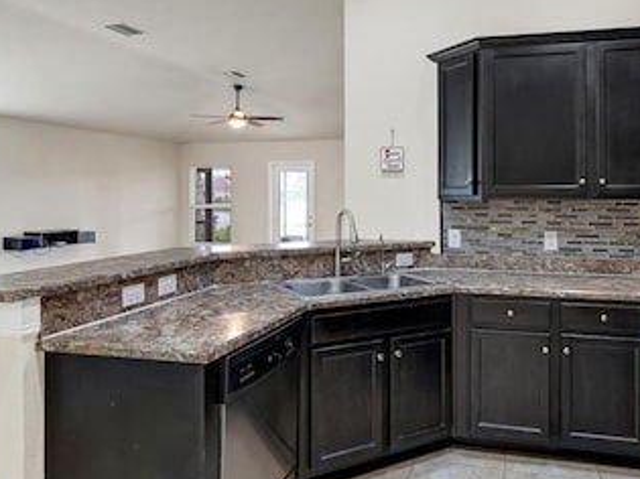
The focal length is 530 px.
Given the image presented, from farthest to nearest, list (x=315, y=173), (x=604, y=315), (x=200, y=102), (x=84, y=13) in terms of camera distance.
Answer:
(x=315, y=173) → (x=200, y=102) → (x=84, y=13) → (x=604, y=315)

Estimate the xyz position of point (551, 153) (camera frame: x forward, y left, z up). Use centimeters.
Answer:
(291, -136, 51)

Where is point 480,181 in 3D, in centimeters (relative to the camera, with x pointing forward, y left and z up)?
(309, -98, 36)

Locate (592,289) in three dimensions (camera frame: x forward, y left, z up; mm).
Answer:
(2641, -1435, -259)

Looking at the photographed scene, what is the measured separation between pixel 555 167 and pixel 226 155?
27.1 ft

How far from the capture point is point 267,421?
2.25 meters

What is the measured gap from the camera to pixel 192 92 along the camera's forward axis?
7522 mm

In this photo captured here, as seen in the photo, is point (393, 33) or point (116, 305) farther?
point (393, 33)

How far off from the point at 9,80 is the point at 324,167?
4957 mm

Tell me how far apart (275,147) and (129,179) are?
256cm

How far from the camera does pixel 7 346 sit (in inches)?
76.5

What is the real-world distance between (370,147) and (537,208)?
121cm

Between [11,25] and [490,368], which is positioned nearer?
[490,368]

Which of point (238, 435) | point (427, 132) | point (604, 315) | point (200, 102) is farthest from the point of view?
point (200, 102)

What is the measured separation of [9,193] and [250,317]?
22.4 ft

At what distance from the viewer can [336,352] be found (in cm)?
260

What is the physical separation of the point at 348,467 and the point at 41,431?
1385mm

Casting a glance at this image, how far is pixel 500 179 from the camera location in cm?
304

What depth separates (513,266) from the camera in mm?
3287

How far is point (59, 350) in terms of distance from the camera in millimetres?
1969

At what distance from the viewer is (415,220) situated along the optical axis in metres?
3.59

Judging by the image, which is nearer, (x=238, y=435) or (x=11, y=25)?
(x=238, y=435)

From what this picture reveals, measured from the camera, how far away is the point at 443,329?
9.31ft
